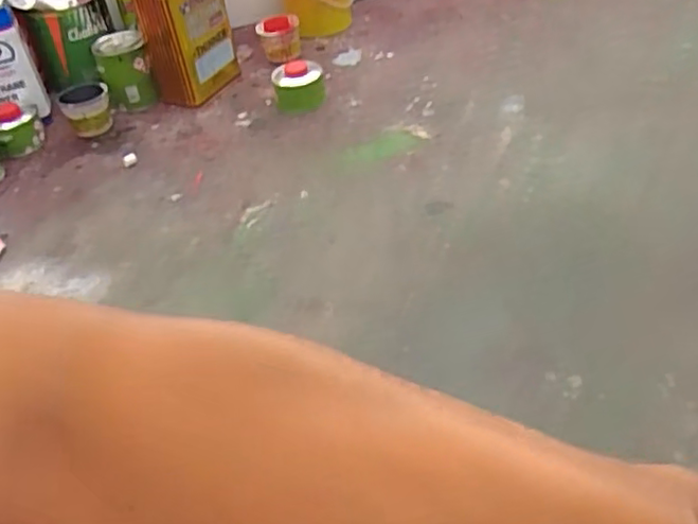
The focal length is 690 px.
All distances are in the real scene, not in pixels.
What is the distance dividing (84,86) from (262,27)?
381mm

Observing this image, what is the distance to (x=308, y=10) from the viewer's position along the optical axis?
4.866 ft

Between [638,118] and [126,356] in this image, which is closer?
[126,356]

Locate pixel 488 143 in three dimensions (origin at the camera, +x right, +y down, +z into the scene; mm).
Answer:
(233, -199, 1127)

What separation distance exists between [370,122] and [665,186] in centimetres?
51.7

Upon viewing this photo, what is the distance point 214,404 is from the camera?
0.220 m

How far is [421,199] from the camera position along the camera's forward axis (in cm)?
103.0

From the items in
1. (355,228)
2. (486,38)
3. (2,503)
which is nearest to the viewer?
(2,503)

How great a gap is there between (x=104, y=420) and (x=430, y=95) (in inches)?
44.52

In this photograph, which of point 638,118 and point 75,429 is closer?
point 75,429

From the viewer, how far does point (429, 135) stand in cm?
116.2

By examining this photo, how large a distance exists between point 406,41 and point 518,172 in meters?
0.546

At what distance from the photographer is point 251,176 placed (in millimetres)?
1148

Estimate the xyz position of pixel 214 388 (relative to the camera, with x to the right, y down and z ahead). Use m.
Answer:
(-0.042, 0.039, 0.222)

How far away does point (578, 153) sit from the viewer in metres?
1.084

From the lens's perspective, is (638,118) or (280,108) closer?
(638,118)

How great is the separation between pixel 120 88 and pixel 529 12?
916 mm

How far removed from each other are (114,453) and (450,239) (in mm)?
810

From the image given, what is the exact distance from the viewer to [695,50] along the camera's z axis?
130.7cm

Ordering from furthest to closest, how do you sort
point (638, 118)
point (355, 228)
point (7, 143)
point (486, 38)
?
point (486, 38) > point (7, 143) > point (638, 118) > point (355, 228)

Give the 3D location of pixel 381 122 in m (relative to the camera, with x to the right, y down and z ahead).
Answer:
(0.061, -0.257, 1.237)

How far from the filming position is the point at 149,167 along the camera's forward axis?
3.968 feet

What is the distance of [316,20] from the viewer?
4.890 ft
